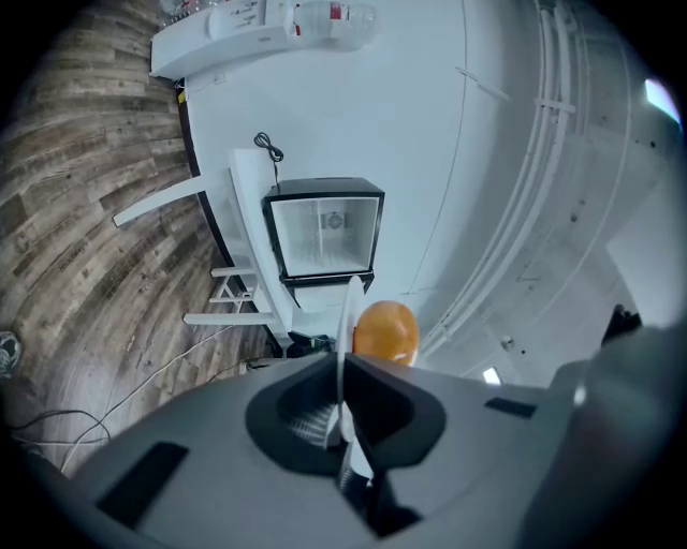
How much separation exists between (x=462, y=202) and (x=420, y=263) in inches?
32.37

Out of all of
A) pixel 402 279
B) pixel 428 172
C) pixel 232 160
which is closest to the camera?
pixel 232 160

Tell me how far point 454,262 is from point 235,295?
8.668 feet

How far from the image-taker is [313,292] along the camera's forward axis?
2.718 ft

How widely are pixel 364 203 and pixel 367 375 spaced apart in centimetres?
78.5

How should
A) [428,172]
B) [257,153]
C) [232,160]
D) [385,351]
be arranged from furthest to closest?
[428,172]
[257,153]
[232,160]
[385,351]

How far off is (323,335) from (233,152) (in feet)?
8.503

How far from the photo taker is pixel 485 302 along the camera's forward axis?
1.789 meters

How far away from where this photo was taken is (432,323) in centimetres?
298.2

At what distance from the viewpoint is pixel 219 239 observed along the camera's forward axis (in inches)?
48.27

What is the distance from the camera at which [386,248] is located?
5.328 ft

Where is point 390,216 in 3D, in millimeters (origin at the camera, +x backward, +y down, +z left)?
(-1384, -538, -426)

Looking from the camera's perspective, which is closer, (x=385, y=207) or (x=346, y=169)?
(x=346, y=169)

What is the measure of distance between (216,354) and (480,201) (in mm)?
2918

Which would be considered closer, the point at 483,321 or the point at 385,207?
the point at 385,207

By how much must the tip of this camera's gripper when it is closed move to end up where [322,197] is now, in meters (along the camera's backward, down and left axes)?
(-0.462, -0.346, 0.085)

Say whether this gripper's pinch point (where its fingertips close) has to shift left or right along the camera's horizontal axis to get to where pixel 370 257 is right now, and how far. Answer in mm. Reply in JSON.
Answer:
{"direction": "right", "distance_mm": 130}

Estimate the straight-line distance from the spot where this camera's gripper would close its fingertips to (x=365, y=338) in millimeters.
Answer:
34

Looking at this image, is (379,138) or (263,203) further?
(379,138)

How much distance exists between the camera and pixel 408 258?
5.773 feet

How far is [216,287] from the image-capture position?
1206mm

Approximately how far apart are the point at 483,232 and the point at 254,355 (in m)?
3.233

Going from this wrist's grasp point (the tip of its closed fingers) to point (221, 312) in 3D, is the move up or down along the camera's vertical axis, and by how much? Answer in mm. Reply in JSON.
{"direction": "down", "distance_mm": 283}

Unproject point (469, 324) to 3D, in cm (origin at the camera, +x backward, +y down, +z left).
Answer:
(-212.3, 77.7, -200.0)

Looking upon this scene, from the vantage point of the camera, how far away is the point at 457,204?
1.351 m

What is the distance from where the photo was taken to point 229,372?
46.31 inches

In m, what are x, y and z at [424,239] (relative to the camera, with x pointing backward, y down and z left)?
(-1.604, -0.383, -0.871)
